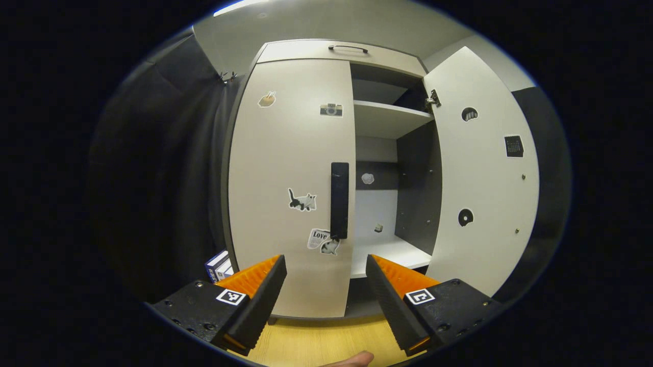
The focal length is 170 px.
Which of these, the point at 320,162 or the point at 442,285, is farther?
the point at 320,162

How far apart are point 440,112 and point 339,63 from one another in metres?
0.292

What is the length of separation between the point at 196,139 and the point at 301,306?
0.876 metres

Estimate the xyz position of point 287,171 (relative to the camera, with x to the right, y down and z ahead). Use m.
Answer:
(-0.070, -0.031, 0.291)

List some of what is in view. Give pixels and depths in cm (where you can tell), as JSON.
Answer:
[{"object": "shoe cabinet", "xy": [305, 51]}, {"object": "dark vertical handle", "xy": [338, 201], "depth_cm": 27.3}]

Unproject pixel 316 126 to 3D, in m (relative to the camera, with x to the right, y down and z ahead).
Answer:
(-0.018, -0.132, 0.295)

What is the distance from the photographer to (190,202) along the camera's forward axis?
1.796ft

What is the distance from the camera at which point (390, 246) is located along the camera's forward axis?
0.476 metres

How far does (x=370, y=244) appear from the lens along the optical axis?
1.691 feet

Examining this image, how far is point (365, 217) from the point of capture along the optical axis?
0.623m

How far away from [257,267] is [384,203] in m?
0.591

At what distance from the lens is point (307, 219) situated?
0.293 metres

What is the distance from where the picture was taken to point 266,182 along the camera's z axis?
288 millimetres

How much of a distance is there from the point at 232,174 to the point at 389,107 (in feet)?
1.316

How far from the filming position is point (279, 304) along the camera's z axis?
29.6 cm

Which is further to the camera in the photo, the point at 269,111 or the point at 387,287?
the point at 269,111

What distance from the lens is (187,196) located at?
533 millimetres

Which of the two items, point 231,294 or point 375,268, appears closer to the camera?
point 231,294
